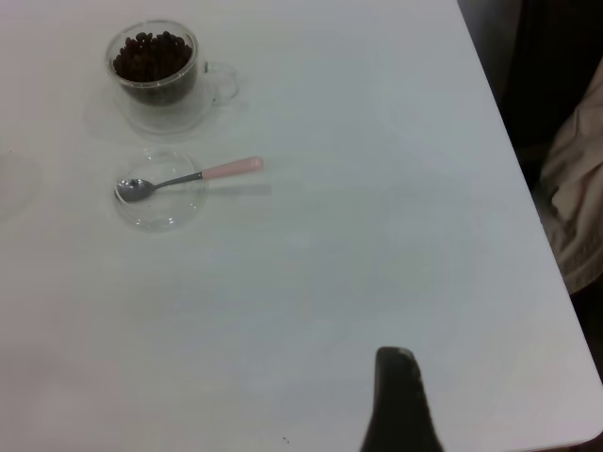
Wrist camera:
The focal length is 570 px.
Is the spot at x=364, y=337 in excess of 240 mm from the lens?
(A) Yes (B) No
A
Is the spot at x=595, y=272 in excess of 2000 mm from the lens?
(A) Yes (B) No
B
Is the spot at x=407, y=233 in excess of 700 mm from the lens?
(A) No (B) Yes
A
